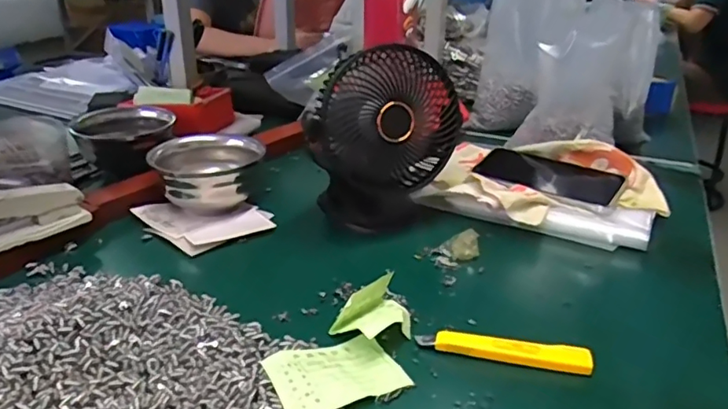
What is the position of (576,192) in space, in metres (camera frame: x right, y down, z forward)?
(0.273, -0.016, 0.720)

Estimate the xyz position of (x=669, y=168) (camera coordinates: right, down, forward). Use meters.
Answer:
(0.427, -0.050, 0.783)

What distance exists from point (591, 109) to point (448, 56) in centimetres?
32.5

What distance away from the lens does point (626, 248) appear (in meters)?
0.578

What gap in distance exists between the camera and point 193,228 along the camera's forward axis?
604 mm

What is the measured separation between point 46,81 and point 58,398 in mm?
857

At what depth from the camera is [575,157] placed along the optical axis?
67.2 cm

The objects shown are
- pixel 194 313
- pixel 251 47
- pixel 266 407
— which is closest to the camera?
pixel 266 407

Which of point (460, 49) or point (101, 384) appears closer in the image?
point (101, 384)

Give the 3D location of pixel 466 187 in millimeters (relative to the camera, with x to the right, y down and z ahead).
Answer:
(110, -18, 602)

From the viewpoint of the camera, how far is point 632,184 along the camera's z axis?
644 millimetres

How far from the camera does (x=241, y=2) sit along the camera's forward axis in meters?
1.597

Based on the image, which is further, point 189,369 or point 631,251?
point 631,251

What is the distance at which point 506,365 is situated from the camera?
41.9 centimetres

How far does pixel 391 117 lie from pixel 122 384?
1.070 ft

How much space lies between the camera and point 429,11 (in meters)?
1.001

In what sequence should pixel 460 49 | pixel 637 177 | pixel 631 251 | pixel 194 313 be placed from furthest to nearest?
pixel 460 49 → pixel 637 177 → pixel 631 251 → pixel 194 313

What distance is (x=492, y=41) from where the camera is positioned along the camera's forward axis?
930 mm

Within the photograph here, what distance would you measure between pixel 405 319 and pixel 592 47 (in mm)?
436

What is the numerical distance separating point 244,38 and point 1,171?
2.761ft

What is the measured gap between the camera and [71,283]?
1.649 ft

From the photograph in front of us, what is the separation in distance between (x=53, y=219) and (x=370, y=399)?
0.365m
